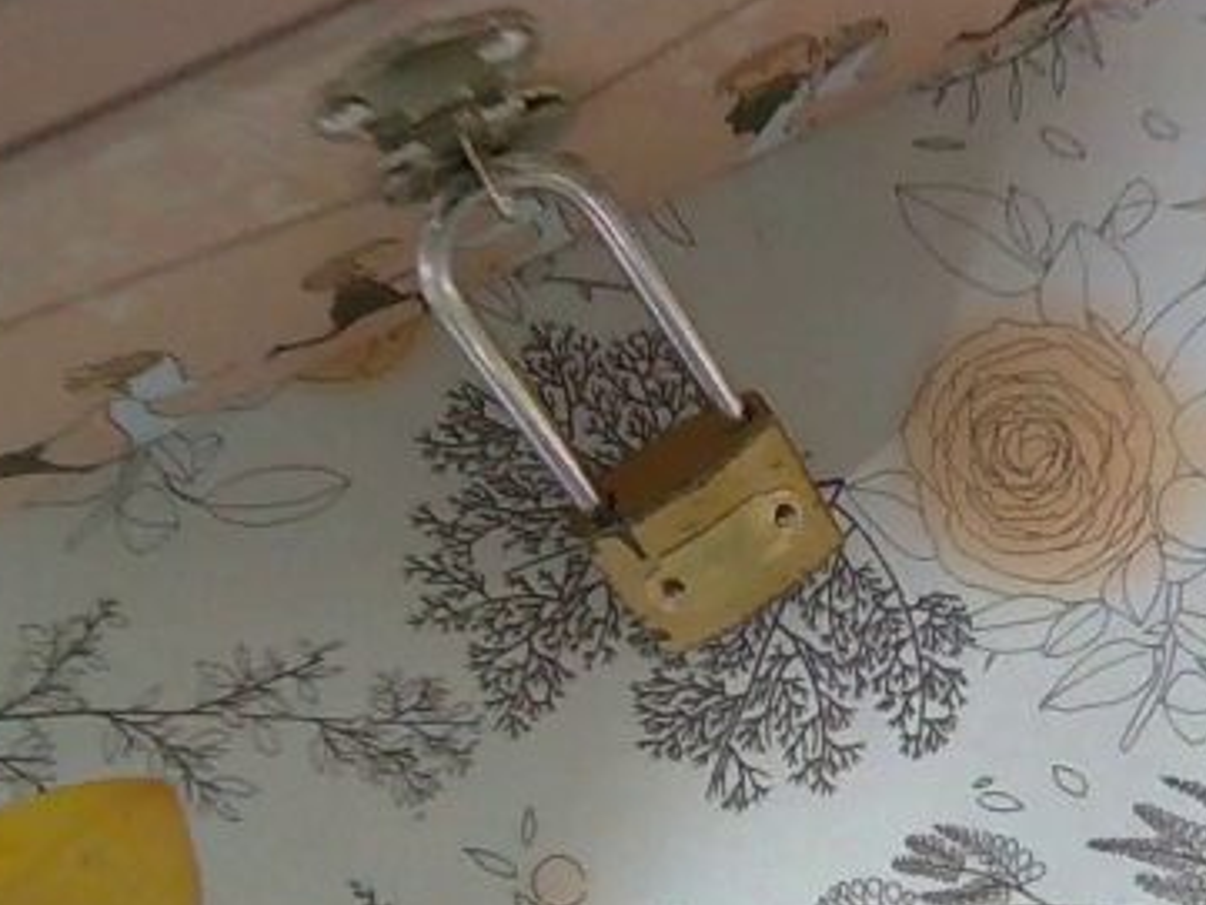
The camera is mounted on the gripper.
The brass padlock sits 0.166 meters from the camera.
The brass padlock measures 0.024 meters across.
